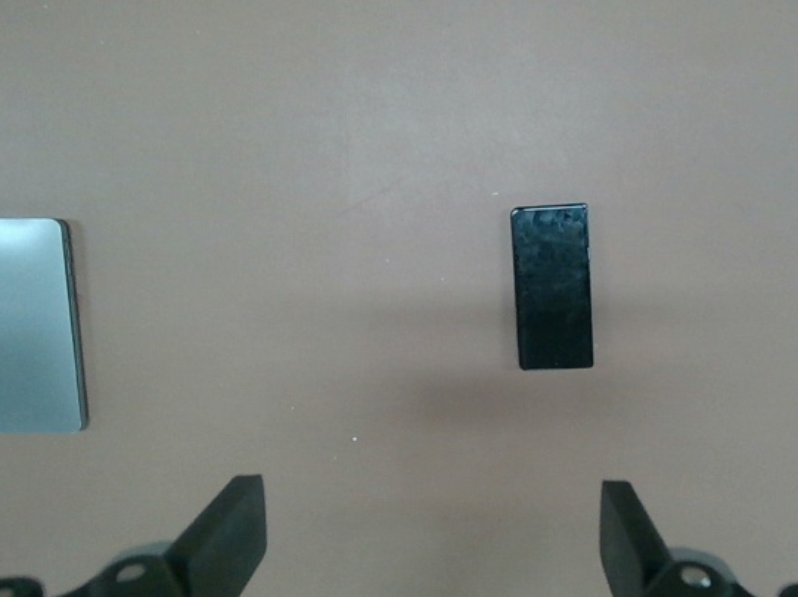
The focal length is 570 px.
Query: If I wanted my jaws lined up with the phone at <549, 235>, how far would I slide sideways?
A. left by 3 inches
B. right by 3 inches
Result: B. right by 3 inches
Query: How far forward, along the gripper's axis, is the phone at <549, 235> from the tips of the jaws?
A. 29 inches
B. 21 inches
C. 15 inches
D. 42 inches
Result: C. 15 inches
